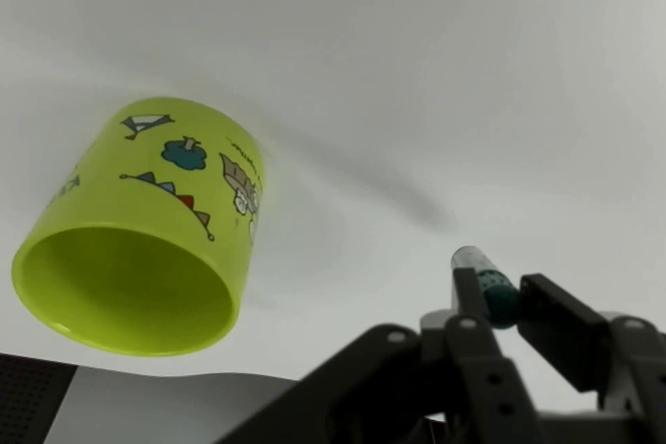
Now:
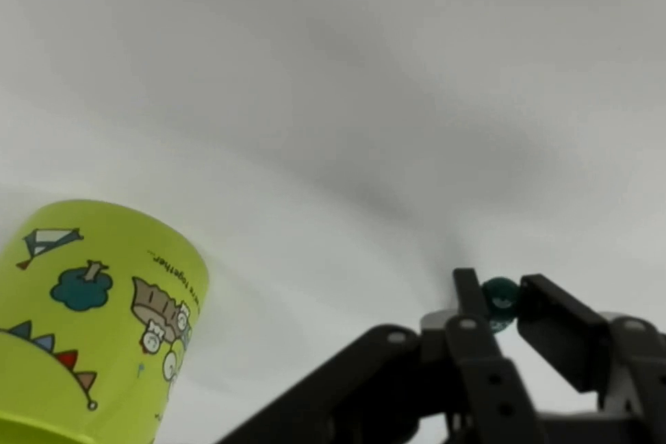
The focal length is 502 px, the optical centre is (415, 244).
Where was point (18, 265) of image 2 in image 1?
[126, 137]
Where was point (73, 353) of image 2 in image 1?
[190, 197]
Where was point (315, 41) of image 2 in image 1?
out of view
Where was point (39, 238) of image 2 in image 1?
[136, 120]
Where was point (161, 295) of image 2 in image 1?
[241, 172]
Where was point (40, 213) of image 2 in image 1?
[129, 106]
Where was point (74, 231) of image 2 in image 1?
[166, 116]
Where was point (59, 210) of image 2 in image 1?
[147, 102]
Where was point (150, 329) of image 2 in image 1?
[238, 195]
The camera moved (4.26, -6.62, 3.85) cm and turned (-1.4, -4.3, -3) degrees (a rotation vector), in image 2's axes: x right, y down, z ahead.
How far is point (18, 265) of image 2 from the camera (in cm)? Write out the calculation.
In image 1: (126, 137)
Lens distortion: small
Without the rotation = (126, 137) rotated by (1.4, 4.3, 3) degrees = (179, 115)
Parallax in x = 179 - 18 = 161 px
Pixels from centre = 179 - 415 = -236 px
Depth = (focal length · move right - pixels from centre · move ahead) / parallax = (502 · 4.26 - (-236) · 3.85) / 161 = (2138.52 - (-908.6)) / 161 = 3047.12 / 161 = 18.9 cm
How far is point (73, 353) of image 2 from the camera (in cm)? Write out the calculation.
In image 1: (190, 197)
Lens distortion: small
Without the rotation = (190, 197) rotated by (1.4, 4.3, 3) degrees = (236, 176)
Parallax in y = 176 - 353 = -177 px
Pixels from centre = 176 - 244 = -68 px
Depth = (focal length · move down - pixels from centre · move ahead) / parallax = (502 · (-6.62) - (-68) · 3.85) / (-177) = (-3323.24 - (-261.8)) / (-177) = -3061.44 / (-177) = 17.3 cm
